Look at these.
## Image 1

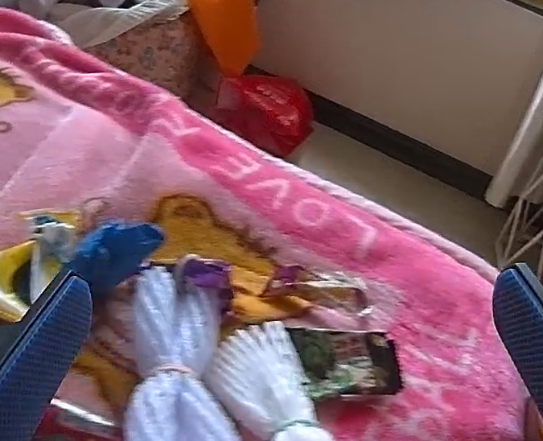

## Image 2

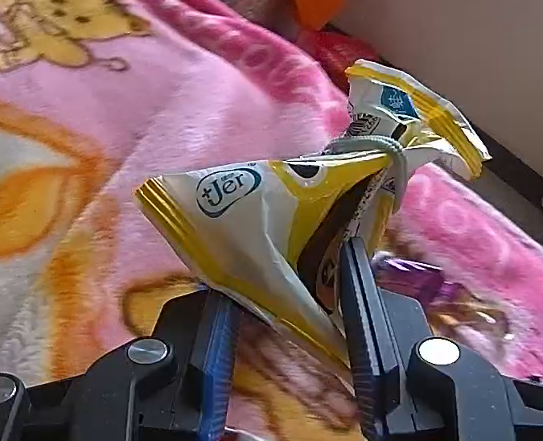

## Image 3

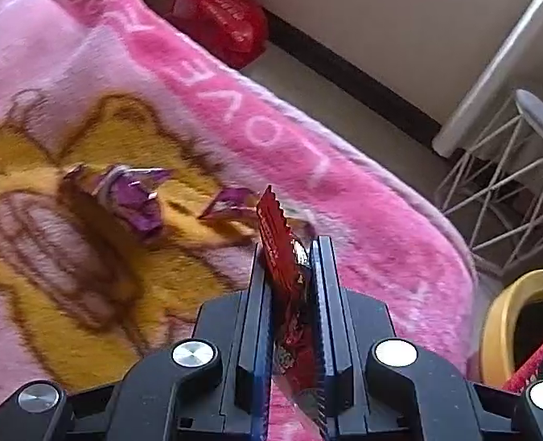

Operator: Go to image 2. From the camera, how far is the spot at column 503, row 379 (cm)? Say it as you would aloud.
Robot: Seven centimetres
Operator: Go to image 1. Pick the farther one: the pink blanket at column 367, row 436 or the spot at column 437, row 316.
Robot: The spot at column 437, row 316
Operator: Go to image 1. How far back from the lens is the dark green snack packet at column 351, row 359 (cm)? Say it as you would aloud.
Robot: Thirty centimetres
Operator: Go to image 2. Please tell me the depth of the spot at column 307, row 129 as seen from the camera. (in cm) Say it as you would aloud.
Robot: Thirty-seven centimetres
